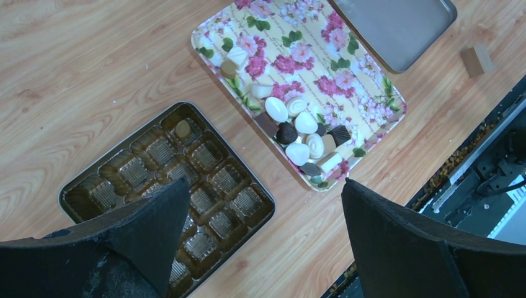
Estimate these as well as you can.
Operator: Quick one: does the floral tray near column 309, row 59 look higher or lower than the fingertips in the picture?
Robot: higher
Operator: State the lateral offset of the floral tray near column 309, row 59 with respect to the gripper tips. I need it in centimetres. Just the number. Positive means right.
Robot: +6.5
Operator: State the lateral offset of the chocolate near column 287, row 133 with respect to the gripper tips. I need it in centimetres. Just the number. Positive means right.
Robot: +2.8
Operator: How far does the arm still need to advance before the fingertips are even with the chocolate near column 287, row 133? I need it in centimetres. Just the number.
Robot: 17.7
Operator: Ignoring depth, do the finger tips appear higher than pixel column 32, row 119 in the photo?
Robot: no
